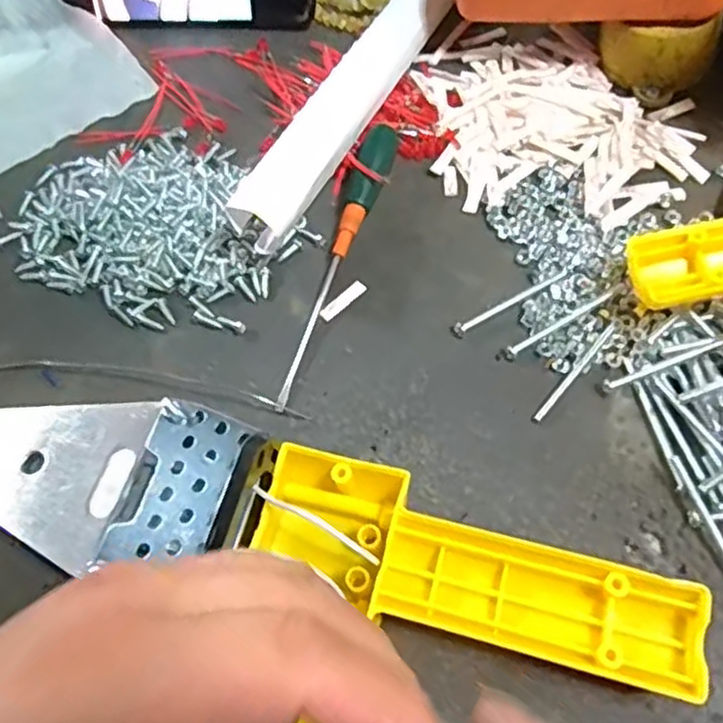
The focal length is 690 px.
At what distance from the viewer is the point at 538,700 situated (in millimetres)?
233

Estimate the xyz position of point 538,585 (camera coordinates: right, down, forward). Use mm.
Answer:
(58, 73, 235)

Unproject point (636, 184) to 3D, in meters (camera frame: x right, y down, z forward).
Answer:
(0.129, -0.083, 0.325)

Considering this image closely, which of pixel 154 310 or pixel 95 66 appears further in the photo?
pixel 95 66

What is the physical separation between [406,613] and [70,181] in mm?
253

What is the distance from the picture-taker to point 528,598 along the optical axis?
0.764 feet

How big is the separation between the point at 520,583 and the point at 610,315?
12.2 centimetres

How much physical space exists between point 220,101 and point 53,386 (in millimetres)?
181

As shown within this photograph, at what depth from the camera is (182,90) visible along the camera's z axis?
0.369 meters

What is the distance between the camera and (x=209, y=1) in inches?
15.14

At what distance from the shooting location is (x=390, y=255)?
317 mm

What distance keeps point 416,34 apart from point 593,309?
0.587ft

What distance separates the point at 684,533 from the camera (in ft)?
0.833

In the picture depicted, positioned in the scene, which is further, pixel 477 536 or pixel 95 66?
pixel 95 66

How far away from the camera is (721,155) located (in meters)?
0.335

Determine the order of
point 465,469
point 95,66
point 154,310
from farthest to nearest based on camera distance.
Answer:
point 95,66 > point 154,310 > point 465,469

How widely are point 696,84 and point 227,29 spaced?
10.24 inches

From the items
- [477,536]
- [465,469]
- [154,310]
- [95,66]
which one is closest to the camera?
[477,536]

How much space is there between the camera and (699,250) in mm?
277

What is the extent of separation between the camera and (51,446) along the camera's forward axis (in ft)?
0.887

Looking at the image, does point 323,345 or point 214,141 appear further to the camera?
point 214,141

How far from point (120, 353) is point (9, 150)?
0.146 m

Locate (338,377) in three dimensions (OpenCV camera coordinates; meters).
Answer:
(-0.010, 0.007, 0.291)
